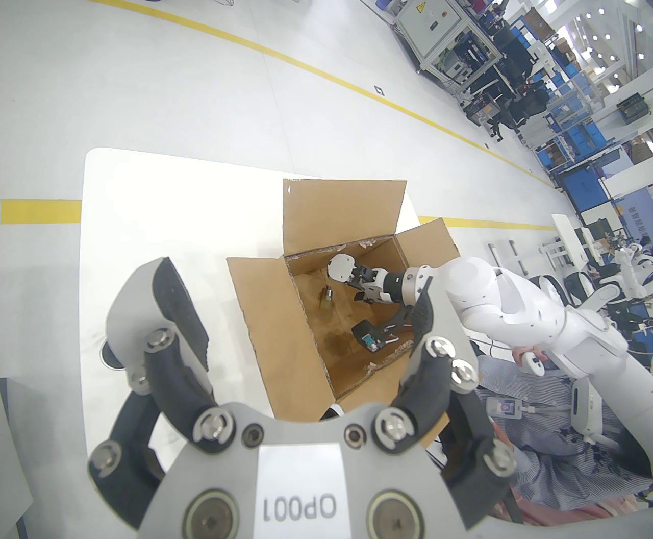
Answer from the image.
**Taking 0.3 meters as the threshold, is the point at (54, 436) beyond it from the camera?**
Yes.

